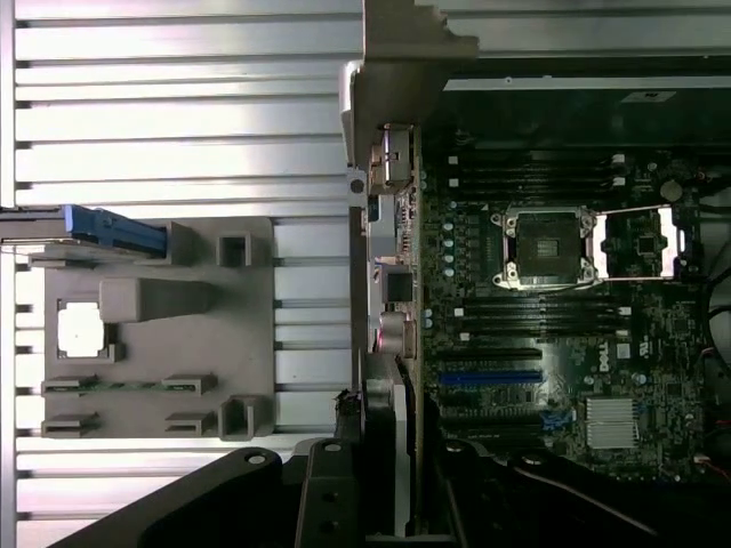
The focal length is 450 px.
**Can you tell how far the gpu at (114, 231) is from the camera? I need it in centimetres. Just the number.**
31.3

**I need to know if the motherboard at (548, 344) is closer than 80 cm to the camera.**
Yes

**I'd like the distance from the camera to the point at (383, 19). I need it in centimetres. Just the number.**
9.7

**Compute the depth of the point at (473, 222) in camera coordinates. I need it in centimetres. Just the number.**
40.6

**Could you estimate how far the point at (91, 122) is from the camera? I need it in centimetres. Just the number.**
43.9

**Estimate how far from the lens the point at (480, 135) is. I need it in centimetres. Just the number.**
37.6

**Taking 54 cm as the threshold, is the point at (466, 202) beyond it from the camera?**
No

